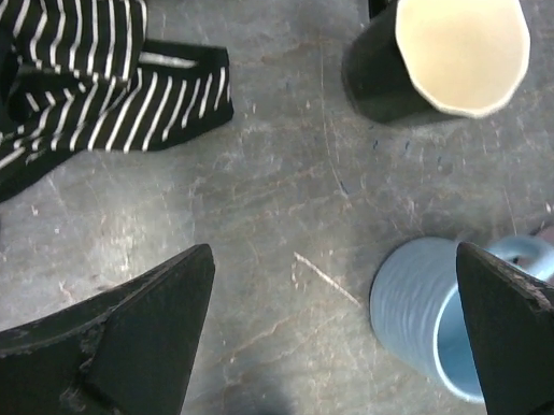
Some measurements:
Give the lateral move that would center the gripper on the striped cloth located at x=94, y=86. I need it in m.
left: 0.146
So if I just push forward from here, do I pass within 0.02 m of the black cup located at x=379, y=86? Yes or no?
no
Need the left-right offset of the blue mug located at x=416, y=315 wrt the fingertips. I need it in m.
right: 0.052
Measured only along the gripper's pointing direction, how far away from the fingertips is the blue mug located at x=416, y=315? I need it in m.
0.031
camera to the black cup located at x=379, y=86 distance pls
I need it in m.
0.246
